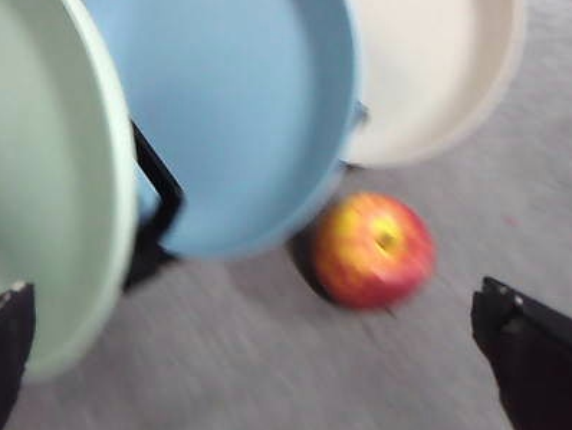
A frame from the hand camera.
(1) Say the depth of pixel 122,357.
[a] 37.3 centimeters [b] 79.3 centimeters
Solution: [a] 37.3 centimeters
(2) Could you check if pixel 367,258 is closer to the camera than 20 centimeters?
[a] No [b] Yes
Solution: [a] No
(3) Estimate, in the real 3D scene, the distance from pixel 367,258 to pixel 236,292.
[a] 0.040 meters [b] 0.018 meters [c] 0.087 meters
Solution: [c] 0.087 meters
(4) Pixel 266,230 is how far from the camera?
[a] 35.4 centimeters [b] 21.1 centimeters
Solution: [a] 35.4 centimeters
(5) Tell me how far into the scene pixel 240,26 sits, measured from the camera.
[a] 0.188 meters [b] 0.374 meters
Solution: [b] 0.374 meters
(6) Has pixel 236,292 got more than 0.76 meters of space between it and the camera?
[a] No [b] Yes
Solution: [a] No
